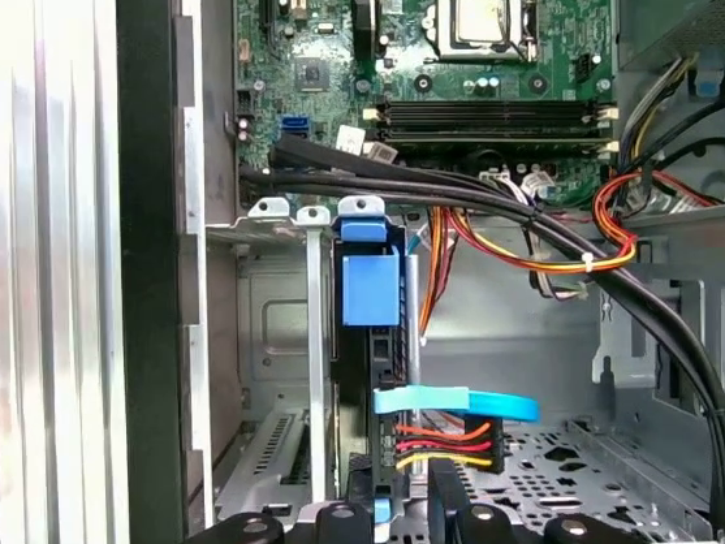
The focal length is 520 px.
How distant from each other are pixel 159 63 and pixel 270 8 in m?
0.178

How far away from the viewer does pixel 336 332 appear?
0.652ft

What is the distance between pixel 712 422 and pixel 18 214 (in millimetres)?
420

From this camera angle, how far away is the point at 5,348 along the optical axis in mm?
351

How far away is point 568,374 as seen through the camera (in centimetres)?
35.3

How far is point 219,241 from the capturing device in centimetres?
29.9

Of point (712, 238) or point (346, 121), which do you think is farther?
point (346, 121)

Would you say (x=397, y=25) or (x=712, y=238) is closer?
(x=712, y=238)

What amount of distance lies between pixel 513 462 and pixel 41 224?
1.123ft

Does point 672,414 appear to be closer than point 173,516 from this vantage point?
No

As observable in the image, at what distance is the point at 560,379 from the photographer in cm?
35.3

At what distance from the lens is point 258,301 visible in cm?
34.7

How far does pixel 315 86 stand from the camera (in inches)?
13.10

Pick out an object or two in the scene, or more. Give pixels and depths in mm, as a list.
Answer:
- red-yellow-black power plug (443, 444): 196 mm

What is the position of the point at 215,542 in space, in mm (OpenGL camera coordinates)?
(-28, -51, -97)

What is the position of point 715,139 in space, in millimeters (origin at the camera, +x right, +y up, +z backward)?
(240, 90, -343)

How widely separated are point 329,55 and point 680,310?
0.291 meters

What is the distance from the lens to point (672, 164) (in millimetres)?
345
